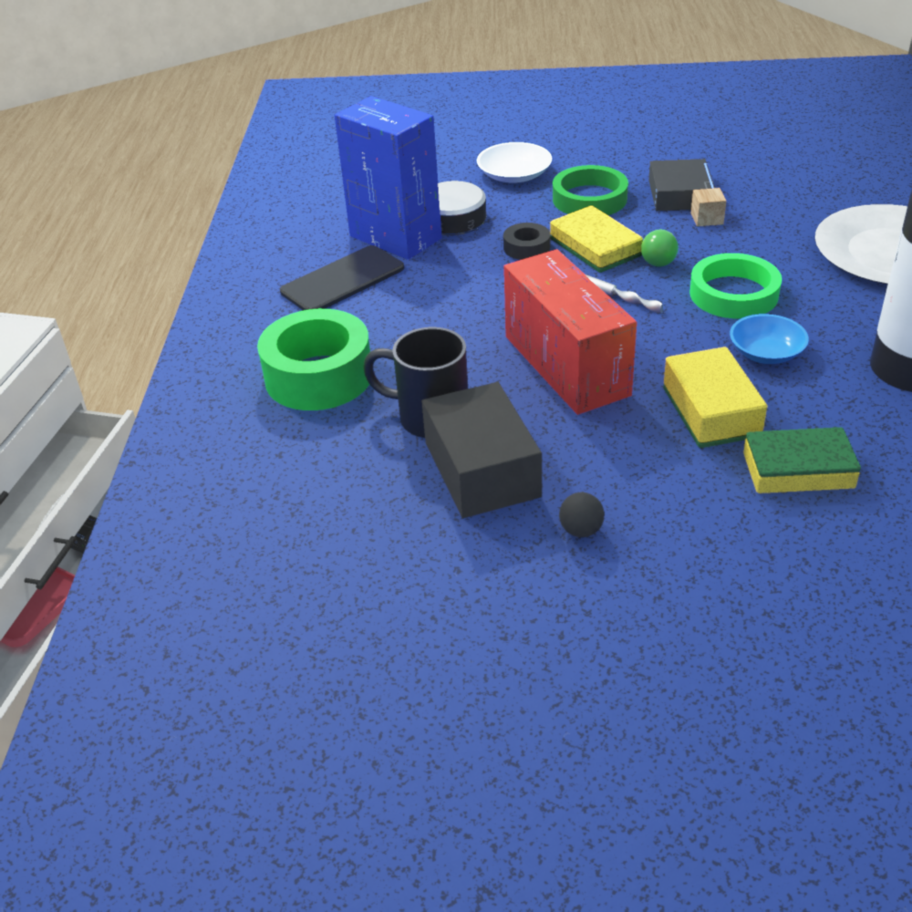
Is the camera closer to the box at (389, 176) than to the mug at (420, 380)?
no
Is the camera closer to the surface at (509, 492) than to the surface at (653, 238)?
yes
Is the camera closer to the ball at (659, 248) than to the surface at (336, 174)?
yes
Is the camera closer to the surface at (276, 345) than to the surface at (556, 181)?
yes
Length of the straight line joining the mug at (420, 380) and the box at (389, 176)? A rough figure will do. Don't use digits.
thirty-five centimetres
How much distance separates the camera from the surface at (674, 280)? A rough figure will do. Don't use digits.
one hundred twenty-eight centimetres
